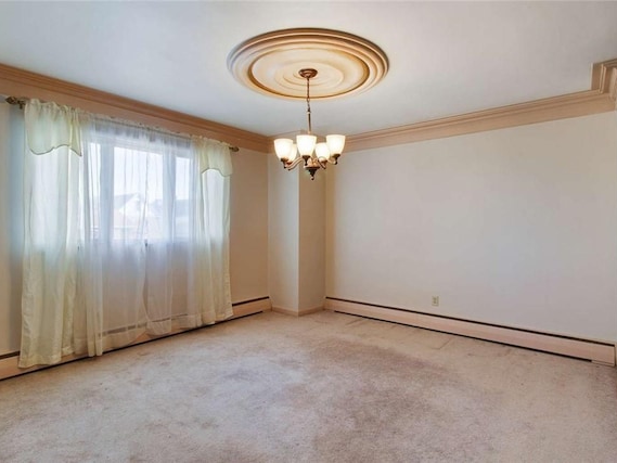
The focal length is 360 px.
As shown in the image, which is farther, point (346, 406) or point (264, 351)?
point (264, 351)

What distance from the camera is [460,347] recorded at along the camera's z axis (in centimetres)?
367

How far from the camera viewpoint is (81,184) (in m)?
3.27

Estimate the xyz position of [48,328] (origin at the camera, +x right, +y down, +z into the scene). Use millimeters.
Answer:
(-2245, 834, 3077)

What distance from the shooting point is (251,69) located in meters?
2.80

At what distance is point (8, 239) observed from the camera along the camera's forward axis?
2950 mm

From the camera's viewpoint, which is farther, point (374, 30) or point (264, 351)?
point (264, 351)

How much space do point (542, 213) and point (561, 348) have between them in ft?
4.40

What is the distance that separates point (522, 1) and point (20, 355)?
4.40 meters

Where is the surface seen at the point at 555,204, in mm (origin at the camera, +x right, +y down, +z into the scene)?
(2473, -270, 3541)

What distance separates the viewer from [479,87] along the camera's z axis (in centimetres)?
322

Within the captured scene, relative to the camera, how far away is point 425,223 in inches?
174

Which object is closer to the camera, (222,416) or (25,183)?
(222,416)

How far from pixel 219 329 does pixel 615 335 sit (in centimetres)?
405

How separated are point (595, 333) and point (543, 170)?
1.63 meters

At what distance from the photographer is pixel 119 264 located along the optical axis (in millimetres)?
3593

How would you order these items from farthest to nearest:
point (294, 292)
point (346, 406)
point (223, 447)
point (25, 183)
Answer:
point (294, 292) → point (25, 183) → point (346, 406) → point (223, 447)

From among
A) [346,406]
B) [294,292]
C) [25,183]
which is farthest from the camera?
[294,292]

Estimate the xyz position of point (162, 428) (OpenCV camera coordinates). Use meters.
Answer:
(-0.91, 1.23, 2.22)

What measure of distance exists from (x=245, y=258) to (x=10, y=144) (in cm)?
279

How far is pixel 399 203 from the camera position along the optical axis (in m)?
4.64

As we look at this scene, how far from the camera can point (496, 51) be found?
2558mm

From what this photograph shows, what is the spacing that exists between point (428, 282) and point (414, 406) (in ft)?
7.03
